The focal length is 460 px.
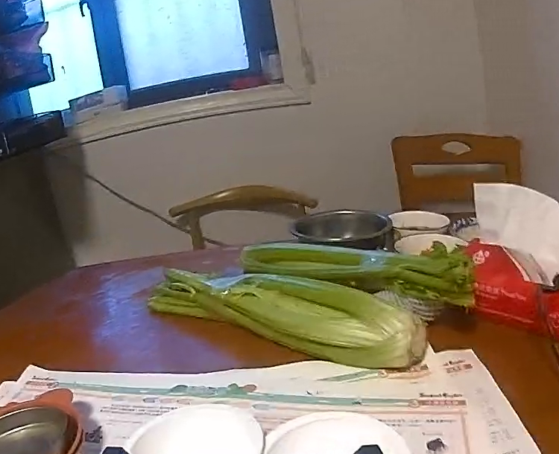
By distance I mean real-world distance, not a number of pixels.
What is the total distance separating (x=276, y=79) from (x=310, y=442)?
1352 mm

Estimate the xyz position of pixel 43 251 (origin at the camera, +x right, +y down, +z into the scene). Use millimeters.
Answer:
(-775, 52, 1372)

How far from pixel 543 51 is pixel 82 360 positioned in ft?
4.23

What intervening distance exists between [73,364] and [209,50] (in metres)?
1.31

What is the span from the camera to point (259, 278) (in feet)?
1.91

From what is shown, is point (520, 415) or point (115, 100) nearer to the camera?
point (520, 415)

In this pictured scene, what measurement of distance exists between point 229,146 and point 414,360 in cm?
118.4

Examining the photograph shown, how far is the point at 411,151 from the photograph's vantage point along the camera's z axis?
1.31 meters

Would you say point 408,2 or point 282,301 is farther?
point 408,2

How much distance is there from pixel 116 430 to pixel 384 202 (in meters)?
1.31

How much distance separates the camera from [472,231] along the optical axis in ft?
2.31

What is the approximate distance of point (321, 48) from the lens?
142.6cm

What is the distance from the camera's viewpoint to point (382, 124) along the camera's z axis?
149.8 cm

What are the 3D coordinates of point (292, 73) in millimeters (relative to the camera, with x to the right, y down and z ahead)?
(48, -511, 1449)

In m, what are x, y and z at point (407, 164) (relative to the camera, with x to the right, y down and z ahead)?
(0.374, -0.194, 1.311)

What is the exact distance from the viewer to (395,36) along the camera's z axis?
4.642ft

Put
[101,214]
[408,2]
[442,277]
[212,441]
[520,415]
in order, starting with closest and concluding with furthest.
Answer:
[212,441]
[520,415]
[442,277]
[408,2]
[101,214]

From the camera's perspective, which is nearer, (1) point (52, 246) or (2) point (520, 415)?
(2) point (520, 415)

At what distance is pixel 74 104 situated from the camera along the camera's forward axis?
1.44 metres

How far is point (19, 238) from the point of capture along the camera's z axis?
4.048 ft

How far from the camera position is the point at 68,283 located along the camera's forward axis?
812mm

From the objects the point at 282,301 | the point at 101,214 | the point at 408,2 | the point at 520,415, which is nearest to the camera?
the point at 520,415

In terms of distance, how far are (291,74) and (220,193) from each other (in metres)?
0.46
